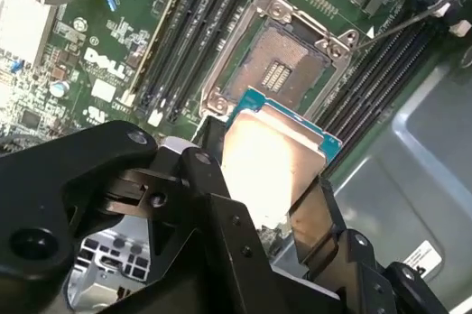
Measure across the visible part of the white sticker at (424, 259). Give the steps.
Real span ≈ 1.3 cm
Edges: (415, 250), (433, 268)
Span in the image = √((433 − 415)² + (268 − 250)²) = 25 px
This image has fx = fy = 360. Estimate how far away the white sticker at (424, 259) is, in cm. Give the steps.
Depth = focal length × real span / span in the image = 360 × 1.3 / 25 = 18.7 cm
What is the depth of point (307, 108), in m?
0.253
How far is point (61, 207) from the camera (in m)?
0.068
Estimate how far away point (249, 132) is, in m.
0.136
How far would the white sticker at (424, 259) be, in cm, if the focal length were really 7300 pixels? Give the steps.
Depth = focal length × real span / span in the image = 7300 × 1.3 / 25 = 379.6 cm
